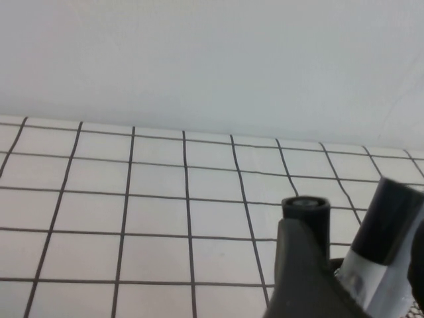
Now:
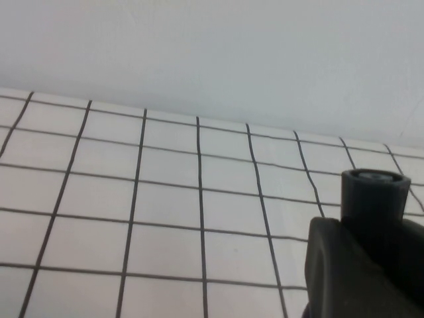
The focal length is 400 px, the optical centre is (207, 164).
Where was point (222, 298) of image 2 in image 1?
[210, 299]
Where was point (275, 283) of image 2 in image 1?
[259, 283]
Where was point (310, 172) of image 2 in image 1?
[292, 177]
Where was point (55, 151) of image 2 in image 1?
[50, 172]
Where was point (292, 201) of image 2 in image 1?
[275, 205]
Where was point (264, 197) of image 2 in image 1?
[248, 203]
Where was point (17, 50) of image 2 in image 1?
[10, 80]
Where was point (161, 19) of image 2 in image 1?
[143, 43]
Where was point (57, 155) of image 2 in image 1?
[51, 175]
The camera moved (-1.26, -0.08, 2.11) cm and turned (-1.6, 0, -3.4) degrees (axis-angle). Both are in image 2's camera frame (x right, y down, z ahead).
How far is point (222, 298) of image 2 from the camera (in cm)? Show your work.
In image 1: (210, 299)
Lens distortion: small
Corrected for the turn = (210, 299) rotated by (1.6, 0, 3.4) degrees = (202, 287)
Parallax in x = 202 - 222 = -20 px
Pixels from centre = 202 - 207 = -5 px
Depth = (focal length * move right - pixels from centre * move ahead) / parallax = (400 * (-1.26) - (-5) * 2.11) / (-20) = (-504 - (-10.55)) / (-20) = -493.45 / (-20) = 24.7 cm
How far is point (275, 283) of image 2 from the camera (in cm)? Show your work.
In image 1: (259, 283)
Lens distortion: small
Corrected for the turn = (259, 283) rotated by (1.6, 0, 3.4) degrees = (252, 274)
Parallax in x = 252 - 275 = -23 px
Pixels from centre = 252 - 207 = 45 px
Depth = (focal length * move right - pixels from centre * move ahead) / parallax = (400 * (-1.26) - 45 * 2.11) / (-23) = (-504 - 94.95) / (-23) = -598.95 / (-23) = 26.0 cm
